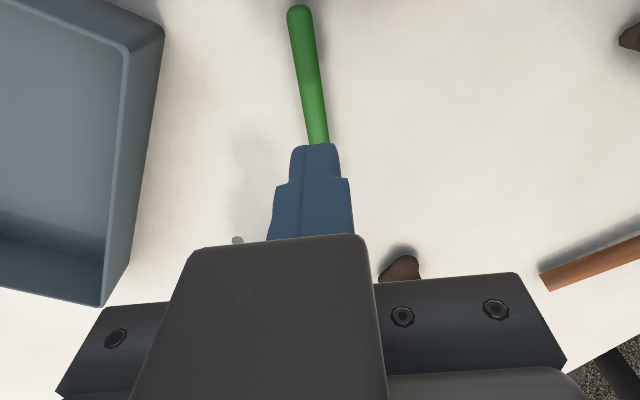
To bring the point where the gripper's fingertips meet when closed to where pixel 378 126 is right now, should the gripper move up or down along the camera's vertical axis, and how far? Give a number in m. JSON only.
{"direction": "up", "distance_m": 0.032}

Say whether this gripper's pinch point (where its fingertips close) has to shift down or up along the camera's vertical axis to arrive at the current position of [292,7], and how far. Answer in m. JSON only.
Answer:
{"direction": "up", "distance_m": 0.080}

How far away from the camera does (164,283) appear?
30.1cm

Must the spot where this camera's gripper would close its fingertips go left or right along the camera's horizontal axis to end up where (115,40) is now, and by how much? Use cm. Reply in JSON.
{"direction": "left", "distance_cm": 8.4}

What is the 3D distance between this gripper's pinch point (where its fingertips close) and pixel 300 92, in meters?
0.056

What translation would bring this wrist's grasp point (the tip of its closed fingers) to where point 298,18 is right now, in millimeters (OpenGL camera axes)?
(-10, 74, -6)

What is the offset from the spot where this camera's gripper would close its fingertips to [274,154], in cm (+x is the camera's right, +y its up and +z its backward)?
(-2.9, 1.6, -6.5)

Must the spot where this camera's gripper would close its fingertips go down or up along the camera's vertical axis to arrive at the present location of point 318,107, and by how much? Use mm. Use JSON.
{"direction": "up", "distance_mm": 38}

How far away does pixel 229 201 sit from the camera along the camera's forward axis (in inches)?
9.69

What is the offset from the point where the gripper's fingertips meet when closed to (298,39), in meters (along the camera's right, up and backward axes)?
(-0.010, 0.067, -0.012)

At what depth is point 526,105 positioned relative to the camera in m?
0.204

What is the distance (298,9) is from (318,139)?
0.069 meters

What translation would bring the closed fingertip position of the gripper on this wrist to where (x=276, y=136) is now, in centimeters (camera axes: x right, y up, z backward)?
(-2.7, 2.6, -5.7)

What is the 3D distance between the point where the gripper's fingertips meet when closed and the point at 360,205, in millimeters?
99

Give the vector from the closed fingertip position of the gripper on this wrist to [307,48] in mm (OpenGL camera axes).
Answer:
(-5, 63, -14)

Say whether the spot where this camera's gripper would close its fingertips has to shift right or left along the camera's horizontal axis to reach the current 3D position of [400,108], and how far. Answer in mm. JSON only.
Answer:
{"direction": "right", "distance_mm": 50}

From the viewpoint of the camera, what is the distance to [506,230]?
0.266 metres

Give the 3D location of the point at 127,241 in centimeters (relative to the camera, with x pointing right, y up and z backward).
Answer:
(-14.3, -3.1, -25.0)
